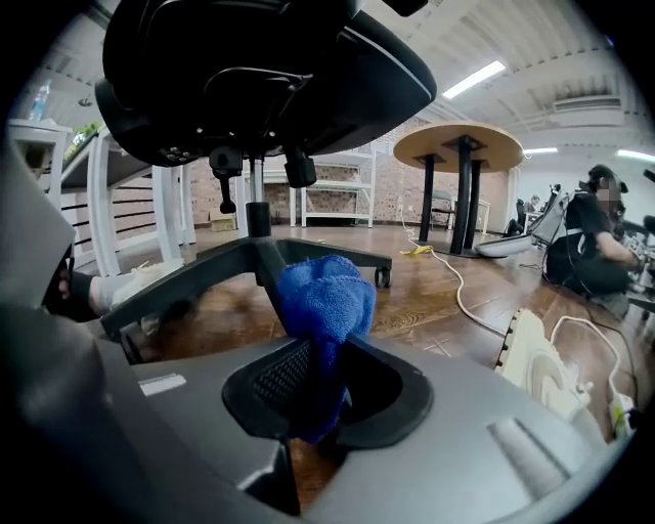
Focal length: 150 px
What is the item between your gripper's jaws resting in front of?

The base of an office chair

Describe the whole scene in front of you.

You are low to the wooden floor of a large room with a white ceiling and brick walls, holding a fuzzy blue cloth in front of a black office chair. White tables and shelving stand to the left and behind, and a round wooden-topped table with black legs is further back. On the right, a person in dark clothes sits low down, with white cables and a power strip on the floor nearby.

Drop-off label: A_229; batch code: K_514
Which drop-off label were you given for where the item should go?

A_229

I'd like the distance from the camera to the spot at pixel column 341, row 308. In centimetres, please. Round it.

The camera is 10 cm from the spot at pixel column 341, row 308.

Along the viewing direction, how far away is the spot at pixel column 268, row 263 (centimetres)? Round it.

Looks like 25 cm.

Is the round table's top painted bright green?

No, it is light wood-coloured.

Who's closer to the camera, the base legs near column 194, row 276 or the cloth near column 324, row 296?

The closer one is the cloth.

